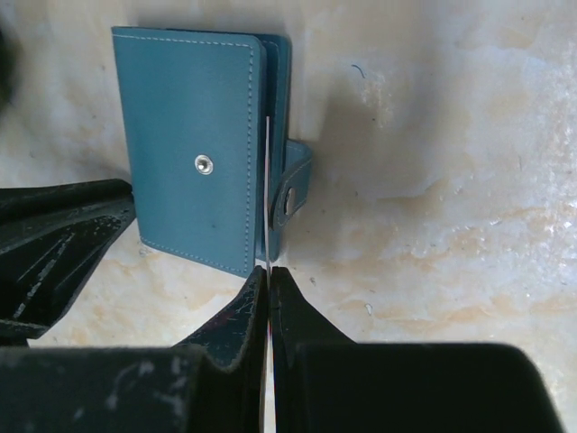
- Let me know the depth of pixel column 461, row 26. Measure in millimeters. Roughly is fine.
- 130 millimeters
- Checking: how far is pixel column 192, row 66 from pixel column 461, row 26? Measure in millimeters. Roughly is fine.
- 97 millimeters
- What's the camera's distance to pixel column 412, row 166? Measure in millimeters. Roughly is fine.
- 154 millimeters
- How far from the camera would you say pixel column 130, row 211 is? Measure in millimeters. Roughly is fine.
- 205 millimeters
- Looking at this photo, is pixel column 460, row 292 farther from the camera than pixel column 127, row 170?
- no
- What's the spatial distance between pixel column 146, row 179 and pixel column 412, row 166? Measure in millimeters. Roughly is fine.
- 121 millimeters
- How far is pixel column 127, row 170 to pixel column 130, row 211? Measure in millimeters. Roughly is fine.
- 26 millimeters
